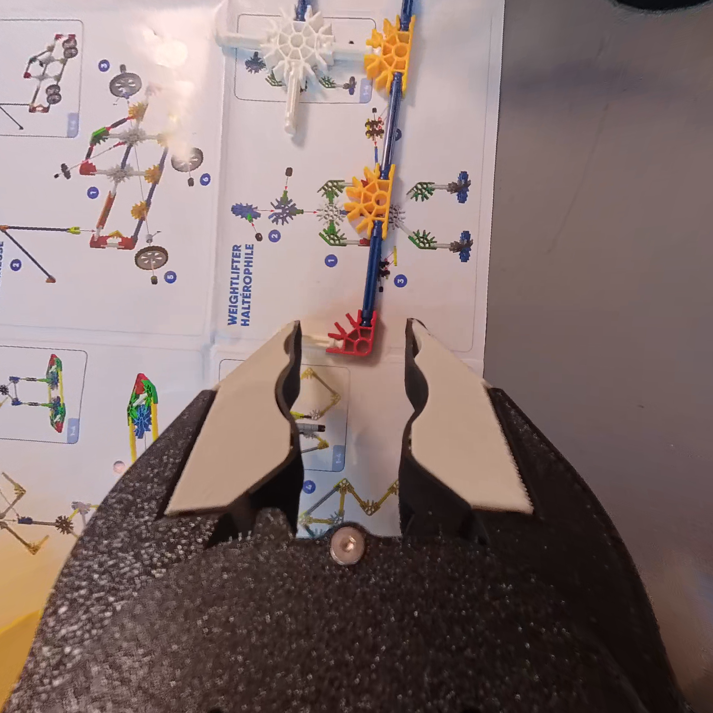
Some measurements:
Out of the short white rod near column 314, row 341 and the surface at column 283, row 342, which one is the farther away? The short white rod near column 314, row 341, by depth.
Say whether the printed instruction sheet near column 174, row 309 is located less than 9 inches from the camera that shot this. yes
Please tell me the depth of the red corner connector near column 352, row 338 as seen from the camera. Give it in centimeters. Maybe 15.5 centimeters.
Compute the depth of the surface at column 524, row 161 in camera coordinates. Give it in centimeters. 15.5 centimeters or so.
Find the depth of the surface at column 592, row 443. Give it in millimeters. It's roughly 151 millimeters from the lens.
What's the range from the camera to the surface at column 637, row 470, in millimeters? It's roughly 149 millimeters from the lens.
